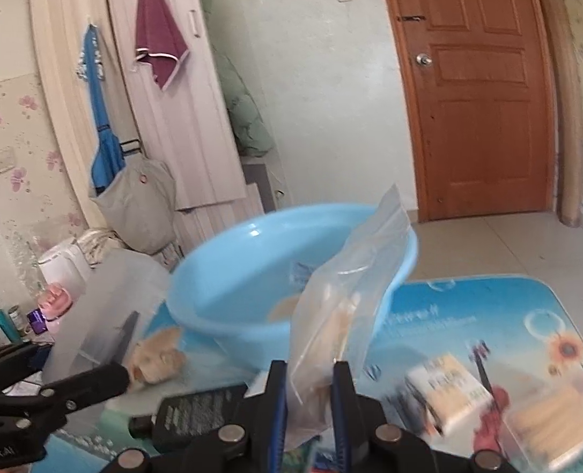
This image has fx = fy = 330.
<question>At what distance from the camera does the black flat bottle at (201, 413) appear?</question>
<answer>9.2 inches</answer>
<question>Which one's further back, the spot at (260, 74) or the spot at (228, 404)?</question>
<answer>the spot at (260, 74)</answer>
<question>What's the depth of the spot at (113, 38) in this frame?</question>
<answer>32.8 inches</answer>
